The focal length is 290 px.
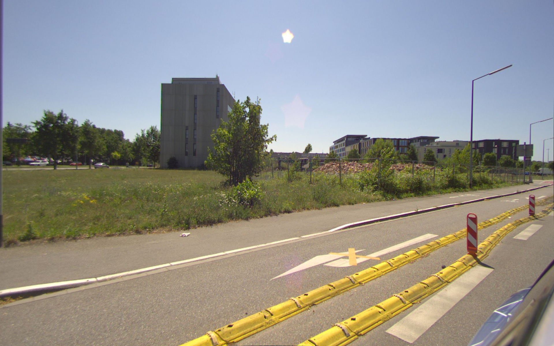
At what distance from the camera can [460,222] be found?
852 centimetres

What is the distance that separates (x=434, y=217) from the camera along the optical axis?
30.4 feet

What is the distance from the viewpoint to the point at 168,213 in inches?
292

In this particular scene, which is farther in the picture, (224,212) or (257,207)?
(257,207)

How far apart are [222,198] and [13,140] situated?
8596cm

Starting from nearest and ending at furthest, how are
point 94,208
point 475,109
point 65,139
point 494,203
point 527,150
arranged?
point 94,208
point 494,203
point 475,109
point 527,150
point 65,139

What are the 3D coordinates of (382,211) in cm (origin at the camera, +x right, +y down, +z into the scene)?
(376, 138, 986)

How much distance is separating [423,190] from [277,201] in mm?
11445

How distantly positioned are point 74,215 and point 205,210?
314 centimetres

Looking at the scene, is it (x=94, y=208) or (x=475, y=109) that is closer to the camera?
(x=94, y=208)

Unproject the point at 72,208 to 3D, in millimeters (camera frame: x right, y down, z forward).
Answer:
(-5152, 962, 7352)

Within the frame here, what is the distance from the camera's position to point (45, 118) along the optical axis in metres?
51.0

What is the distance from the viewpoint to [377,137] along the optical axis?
7283 centimetres

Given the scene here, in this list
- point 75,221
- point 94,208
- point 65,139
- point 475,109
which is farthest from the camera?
point 65,139

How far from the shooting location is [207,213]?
7576 millimetres

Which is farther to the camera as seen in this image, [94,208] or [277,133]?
[277,133]

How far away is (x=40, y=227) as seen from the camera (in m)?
5.86

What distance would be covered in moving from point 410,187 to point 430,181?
3.17 meters

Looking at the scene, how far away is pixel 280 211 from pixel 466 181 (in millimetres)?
20274

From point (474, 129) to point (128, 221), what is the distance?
2480 cm

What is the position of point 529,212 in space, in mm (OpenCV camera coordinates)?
(9529, 1541, 10671)

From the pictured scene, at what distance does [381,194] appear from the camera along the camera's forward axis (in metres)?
13.5

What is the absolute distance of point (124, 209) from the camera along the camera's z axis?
307 inches
